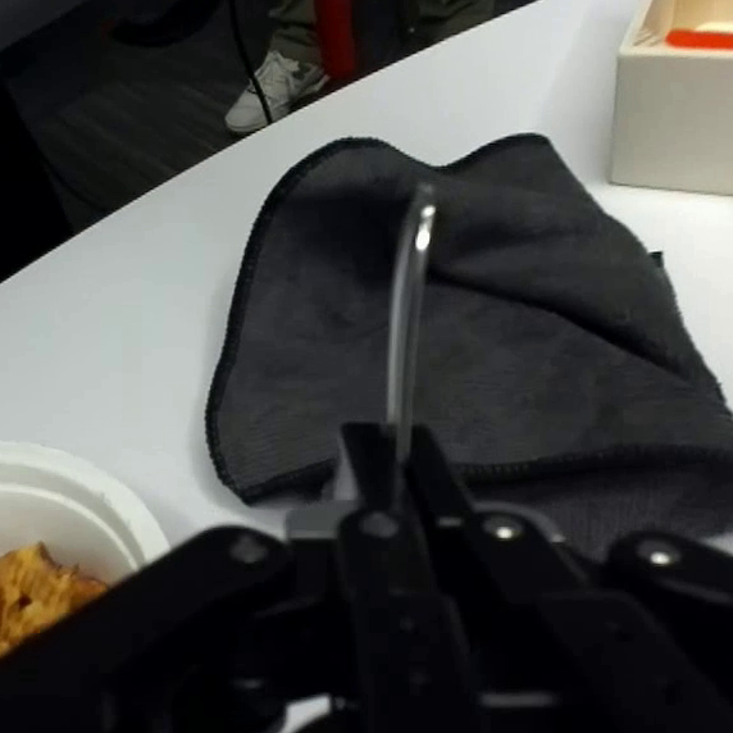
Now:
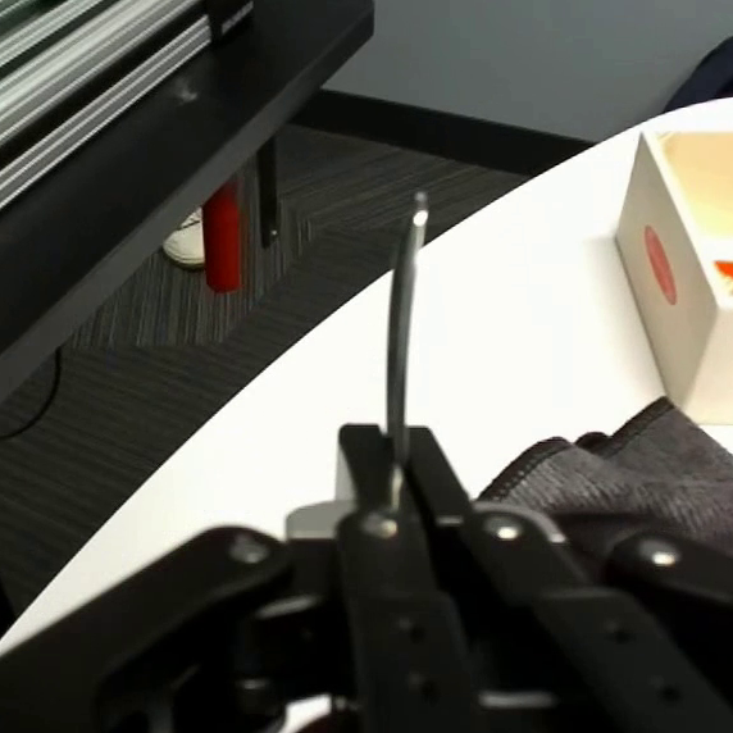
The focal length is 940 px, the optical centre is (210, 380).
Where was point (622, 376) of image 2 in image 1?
[586, 141]
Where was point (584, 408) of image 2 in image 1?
hidden
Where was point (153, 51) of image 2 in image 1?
out of view
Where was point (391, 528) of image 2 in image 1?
on the gripper
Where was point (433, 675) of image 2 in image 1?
on the gripper
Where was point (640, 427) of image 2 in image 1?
[491, 151]
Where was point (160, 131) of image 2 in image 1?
out of view
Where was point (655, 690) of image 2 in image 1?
on the gripper
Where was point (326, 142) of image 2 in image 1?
out of view
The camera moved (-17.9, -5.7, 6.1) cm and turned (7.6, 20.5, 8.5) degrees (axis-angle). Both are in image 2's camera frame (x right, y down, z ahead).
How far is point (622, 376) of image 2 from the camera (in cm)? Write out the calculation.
Same point in image 1: (586, 141)
Lens distortion: small
Corrected for the turn = (586, 141) rotated by (-7.6, -20.5, -8.5) degrees = (201, 258)
Disparity in x = 201 - 622 = -421 px
Pixels from centre = 201 - 210 = -9 px
Depth = (focal length * move right - pixels from centre * move ahead) / disparity = (940 * (-17.9) - (-9) * 6.1) / (-421) = (-16826 - (-54.9)) / (-421) = -16771.1 / (-421) = 39.8 cm
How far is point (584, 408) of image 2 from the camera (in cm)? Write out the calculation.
Same point in image 1: hidden, so can't triangulate
Depth ≈ 38.6 cm
